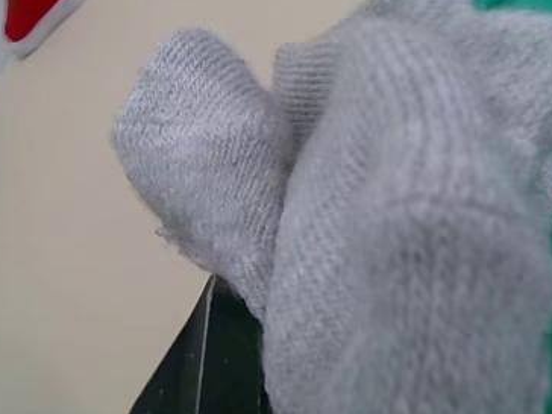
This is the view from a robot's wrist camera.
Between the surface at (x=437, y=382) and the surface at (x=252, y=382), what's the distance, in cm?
1.9 cm.
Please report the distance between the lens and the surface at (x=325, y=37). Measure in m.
0.074 m.
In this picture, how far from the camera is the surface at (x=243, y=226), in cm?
7.1 cm.
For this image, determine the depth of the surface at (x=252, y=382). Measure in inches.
2.5 in.
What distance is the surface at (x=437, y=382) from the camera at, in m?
0.054 m.
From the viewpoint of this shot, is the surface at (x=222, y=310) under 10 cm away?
Yes.
